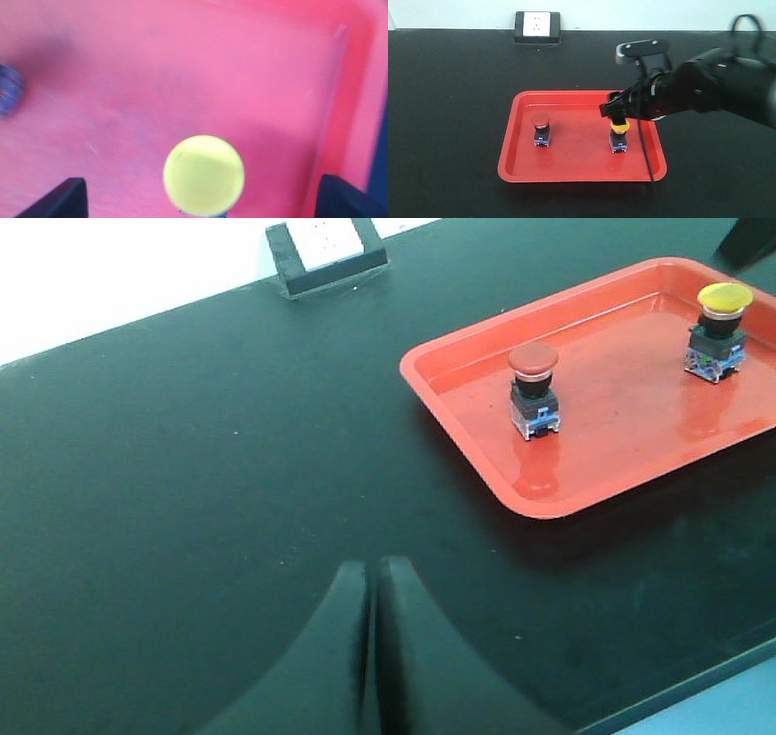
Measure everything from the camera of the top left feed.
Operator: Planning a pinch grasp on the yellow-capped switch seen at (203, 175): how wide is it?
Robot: 4.1cm
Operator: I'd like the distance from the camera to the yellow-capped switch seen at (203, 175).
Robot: 18.9cm
